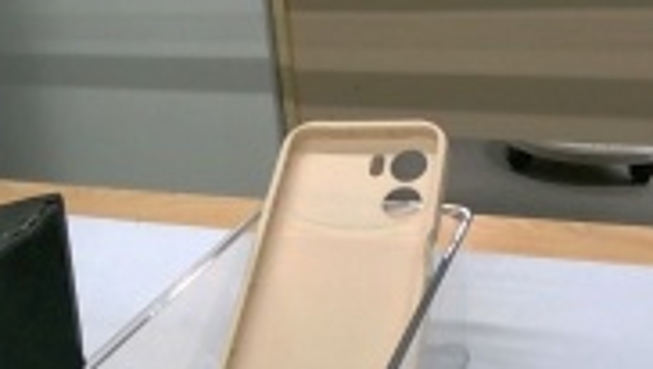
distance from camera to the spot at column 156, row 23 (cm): 167.5
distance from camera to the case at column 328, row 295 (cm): 33.3
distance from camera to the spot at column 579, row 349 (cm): 36.1
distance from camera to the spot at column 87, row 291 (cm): 45.9
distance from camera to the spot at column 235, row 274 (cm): 35.1
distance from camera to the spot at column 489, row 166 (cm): 223.6
